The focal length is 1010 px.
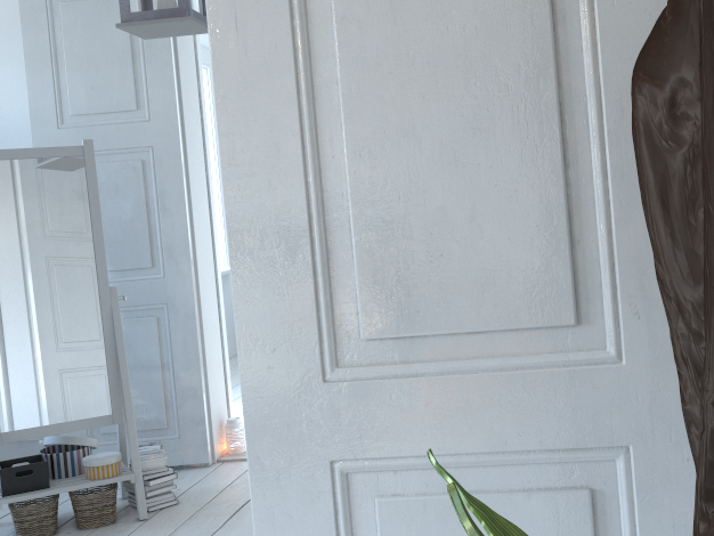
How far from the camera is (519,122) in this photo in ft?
4.46

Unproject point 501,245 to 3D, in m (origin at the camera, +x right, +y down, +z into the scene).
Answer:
(0.20, -0.03, 1.38)

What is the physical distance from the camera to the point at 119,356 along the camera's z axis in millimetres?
4100

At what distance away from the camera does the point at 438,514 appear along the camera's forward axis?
143 centimetres

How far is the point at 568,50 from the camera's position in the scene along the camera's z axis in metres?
1.35

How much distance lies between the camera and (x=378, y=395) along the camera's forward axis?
1432mm

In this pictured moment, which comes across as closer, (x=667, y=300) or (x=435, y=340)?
(x=667, y=300)

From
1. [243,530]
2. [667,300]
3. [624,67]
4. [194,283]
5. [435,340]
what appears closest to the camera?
[667,300]

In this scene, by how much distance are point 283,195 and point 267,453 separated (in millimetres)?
369

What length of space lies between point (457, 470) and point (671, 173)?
57 centimetres

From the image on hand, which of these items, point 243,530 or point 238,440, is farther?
point 238,440

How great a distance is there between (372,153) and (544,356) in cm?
37

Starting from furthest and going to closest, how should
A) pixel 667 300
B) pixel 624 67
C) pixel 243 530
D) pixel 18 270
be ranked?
pixel 18 270
pixel 243 530
pixel 624 67
pixel 667 300

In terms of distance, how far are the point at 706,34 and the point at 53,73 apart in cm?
413

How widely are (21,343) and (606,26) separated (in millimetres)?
3187

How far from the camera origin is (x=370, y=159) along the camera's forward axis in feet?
4.62

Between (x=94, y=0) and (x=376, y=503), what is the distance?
12.3ft

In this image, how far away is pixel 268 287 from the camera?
1.45 meters

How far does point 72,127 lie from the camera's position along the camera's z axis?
15.4 ft

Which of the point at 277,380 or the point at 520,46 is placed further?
the point at 277,380

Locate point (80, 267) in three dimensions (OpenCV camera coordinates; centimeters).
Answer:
(-109, 0, 411)

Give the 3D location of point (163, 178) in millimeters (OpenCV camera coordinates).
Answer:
(-875, -409, 4682)

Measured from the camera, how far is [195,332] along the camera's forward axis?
472 centimetres
